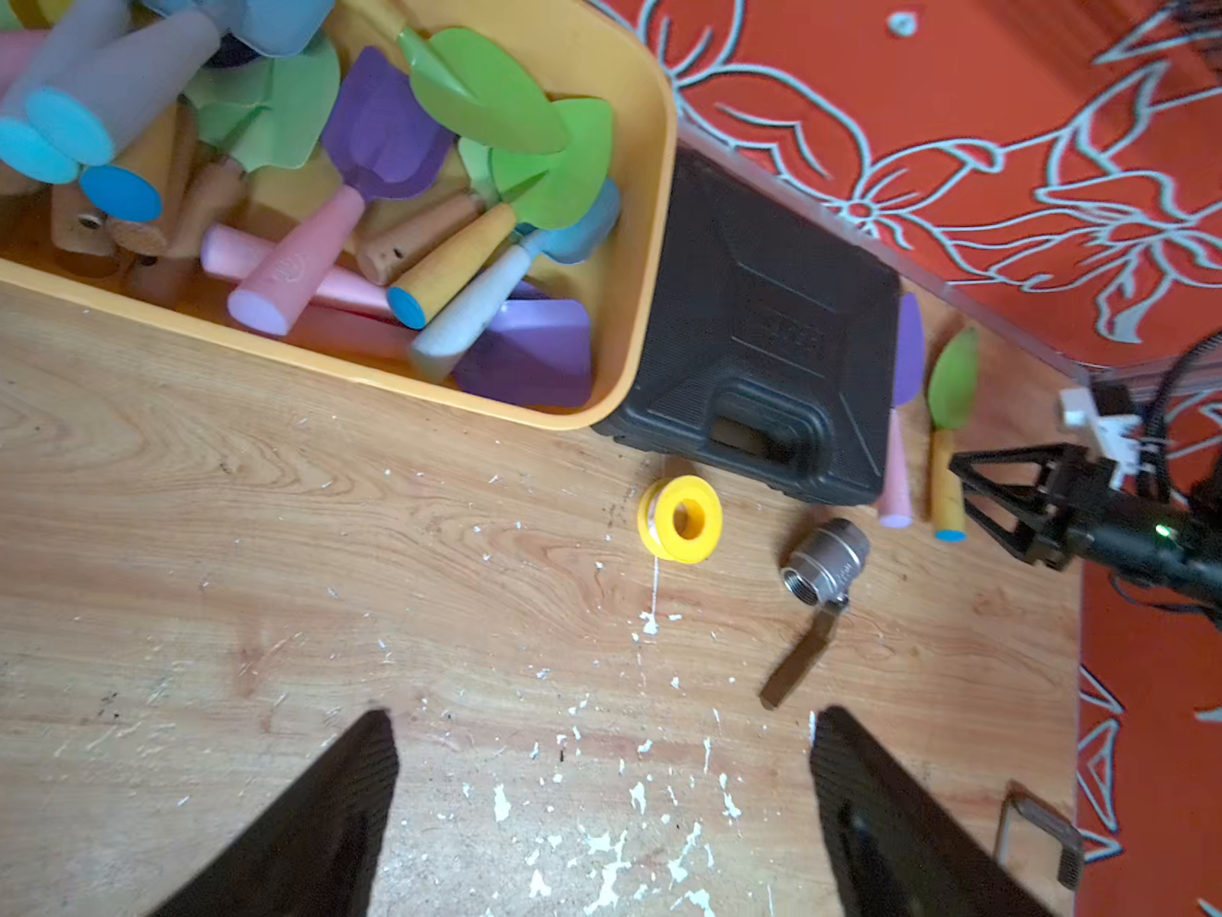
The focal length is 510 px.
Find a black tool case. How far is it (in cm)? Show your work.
Pixel: (761, 390)
Edges: (733, 471), (809, 222)
Size in the image = √((809 - 733)² + (471 - 222)²) = 260 px
Physical size ≈ 18.4 cm
Depth = focal length · physical size / size in the image = 510 · 18.4 / 260 = 36.1 cm
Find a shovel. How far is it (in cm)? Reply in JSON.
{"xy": [385, 144], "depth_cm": 31.4}
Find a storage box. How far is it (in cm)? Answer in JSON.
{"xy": [583, 59], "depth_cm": 34.1}
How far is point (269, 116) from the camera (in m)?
0.291
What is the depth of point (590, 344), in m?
0.349
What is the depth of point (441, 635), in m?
0.315
